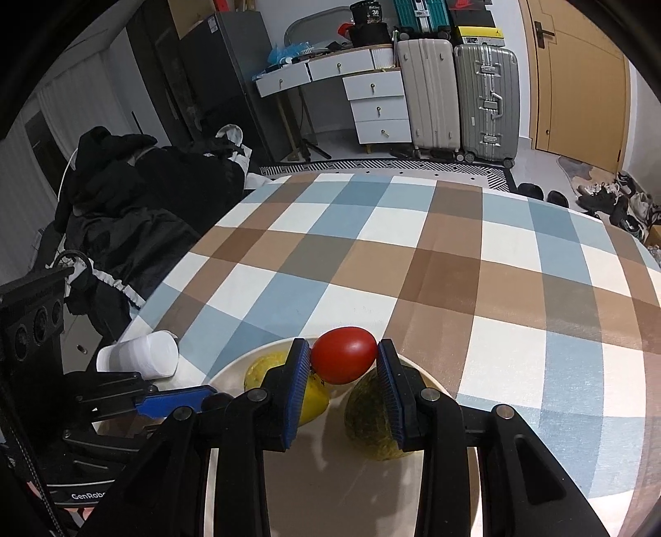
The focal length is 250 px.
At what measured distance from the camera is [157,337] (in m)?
0.190

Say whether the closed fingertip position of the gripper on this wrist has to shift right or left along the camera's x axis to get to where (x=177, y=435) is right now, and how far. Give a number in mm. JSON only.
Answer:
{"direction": "left", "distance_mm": 50}

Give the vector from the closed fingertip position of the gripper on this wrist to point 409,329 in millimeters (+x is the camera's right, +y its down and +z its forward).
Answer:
(49, -4, 53)

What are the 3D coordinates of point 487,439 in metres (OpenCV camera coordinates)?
(0.047, 0.050, 0.061)

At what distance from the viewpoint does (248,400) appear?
0.238 feet

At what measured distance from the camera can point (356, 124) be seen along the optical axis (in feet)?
4.735

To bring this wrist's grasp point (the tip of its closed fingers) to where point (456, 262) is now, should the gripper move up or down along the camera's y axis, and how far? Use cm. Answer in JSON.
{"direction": "up", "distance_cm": 5.8}

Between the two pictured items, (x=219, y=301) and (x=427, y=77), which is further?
(x=427, y=77)

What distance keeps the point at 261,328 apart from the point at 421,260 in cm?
15.6

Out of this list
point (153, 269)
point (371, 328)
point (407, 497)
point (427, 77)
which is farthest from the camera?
point (427, 77)

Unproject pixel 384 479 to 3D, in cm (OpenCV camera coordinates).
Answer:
(2.5, 11.3, 11.5)

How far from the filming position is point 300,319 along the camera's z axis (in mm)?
212

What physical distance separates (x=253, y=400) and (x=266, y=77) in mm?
1931

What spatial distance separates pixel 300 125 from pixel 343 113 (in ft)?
1.283

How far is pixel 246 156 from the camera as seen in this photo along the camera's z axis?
705 millimetres

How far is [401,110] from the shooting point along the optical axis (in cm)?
123.5

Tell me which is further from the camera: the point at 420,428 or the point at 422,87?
the point at 422,87

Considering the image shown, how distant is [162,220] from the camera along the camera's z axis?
437 millimetres

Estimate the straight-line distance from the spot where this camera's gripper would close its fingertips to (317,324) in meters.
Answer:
0.079

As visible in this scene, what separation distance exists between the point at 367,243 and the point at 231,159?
2.065 ft

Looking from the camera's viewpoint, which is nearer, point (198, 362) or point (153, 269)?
point (198, 362)

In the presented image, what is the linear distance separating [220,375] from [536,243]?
1.029ft

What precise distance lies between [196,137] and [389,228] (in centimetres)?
244.8

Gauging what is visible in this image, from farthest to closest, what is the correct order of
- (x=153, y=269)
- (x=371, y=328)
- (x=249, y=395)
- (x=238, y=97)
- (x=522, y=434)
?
(x=238, y=97)
(x=153, y=269)
(x=371, y=328)
(x=249, y=395)
(x=522, y=434)

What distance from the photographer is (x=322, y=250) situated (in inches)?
10.39

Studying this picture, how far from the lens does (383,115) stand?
4.323 feet

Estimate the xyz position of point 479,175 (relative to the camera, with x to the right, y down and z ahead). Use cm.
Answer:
(74.1, -59.5, 112.8)
